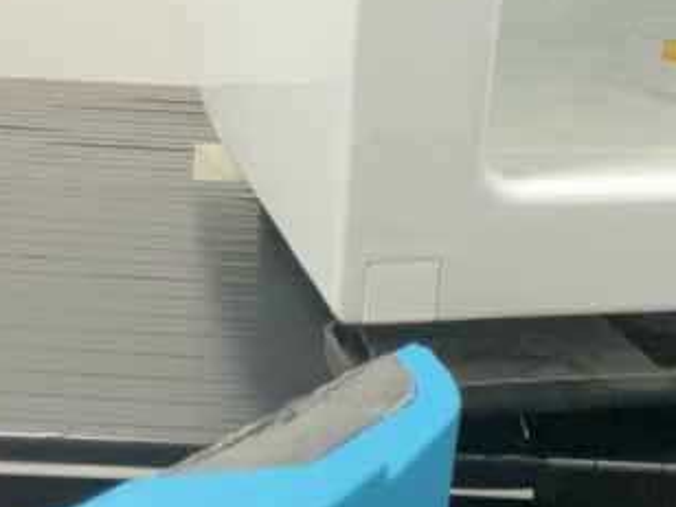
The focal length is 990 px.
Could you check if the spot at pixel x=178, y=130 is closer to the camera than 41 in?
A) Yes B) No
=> A
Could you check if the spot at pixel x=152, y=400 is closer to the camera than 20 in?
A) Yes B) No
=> A
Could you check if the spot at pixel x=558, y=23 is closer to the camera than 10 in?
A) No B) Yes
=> A
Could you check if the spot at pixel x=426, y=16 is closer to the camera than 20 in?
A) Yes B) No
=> A
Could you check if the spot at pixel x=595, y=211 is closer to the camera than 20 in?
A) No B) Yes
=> B
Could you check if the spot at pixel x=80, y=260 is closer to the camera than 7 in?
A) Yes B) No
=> B
